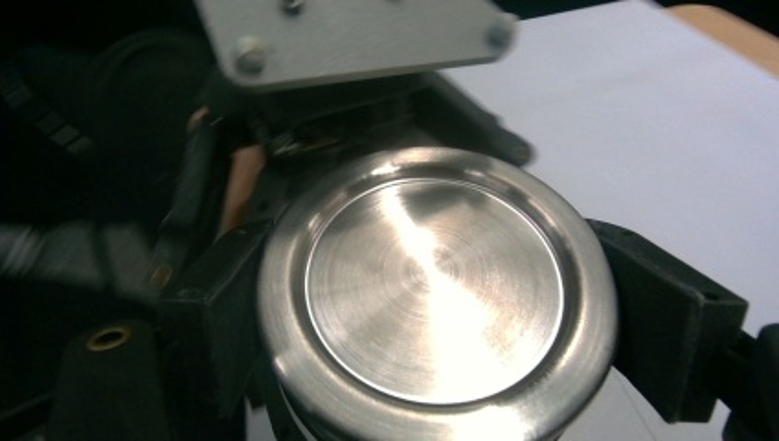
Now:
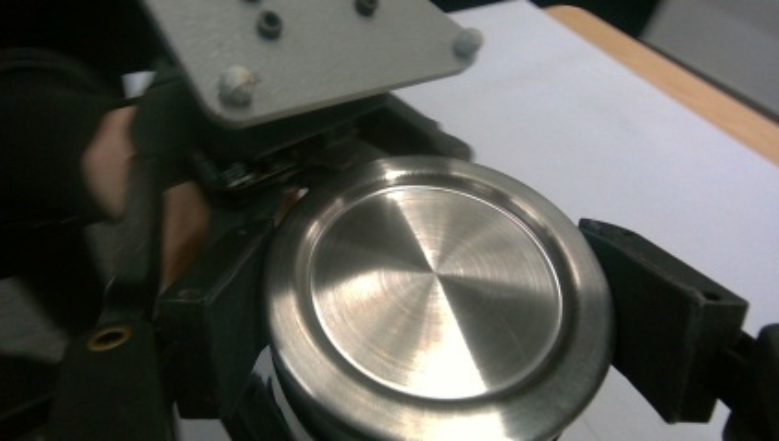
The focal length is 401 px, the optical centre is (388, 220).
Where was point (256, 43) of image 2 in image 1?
moved
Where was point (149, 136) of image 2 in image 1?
moved
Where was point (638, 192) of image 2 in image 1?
[760, 209]
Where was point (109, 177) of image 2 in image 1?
hidden
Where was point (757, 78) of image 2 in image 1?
out of view
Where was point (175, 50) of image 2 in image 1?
moved
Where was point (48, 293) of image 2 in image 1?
hidden
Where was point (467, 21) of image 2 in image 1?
[570, 21]
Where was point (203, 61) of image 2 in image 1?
moved
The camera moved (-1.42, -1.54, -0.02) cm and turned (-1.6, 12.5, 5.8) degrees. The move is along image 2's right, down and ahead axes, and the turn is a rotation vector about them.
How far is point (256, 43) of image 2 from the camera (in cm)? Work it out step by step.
Match in image 1: it moved, so can't triangulate
Depth ≈ 6.9 cm
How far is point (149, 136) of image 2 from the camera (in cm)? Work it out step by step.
Match in image 1: it moved, so can't triangulate
Depth ≈ 10.2 cm
